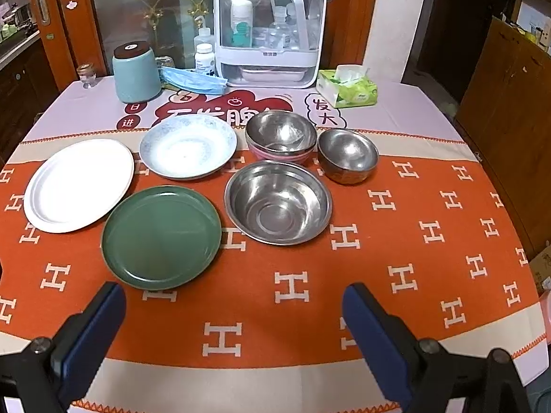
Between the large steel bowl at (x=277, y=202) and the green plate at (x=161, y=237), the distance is 19 cm.
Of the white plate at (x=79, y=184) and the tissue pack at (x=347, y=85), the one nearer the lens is the white plate.
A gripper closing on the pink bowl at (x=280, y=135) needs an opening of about 12 cm.
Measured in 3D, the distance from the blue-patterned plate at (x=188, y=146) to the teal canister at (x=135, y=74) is 24 cm.
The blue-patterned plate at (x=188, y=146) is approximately 18 cm in width.
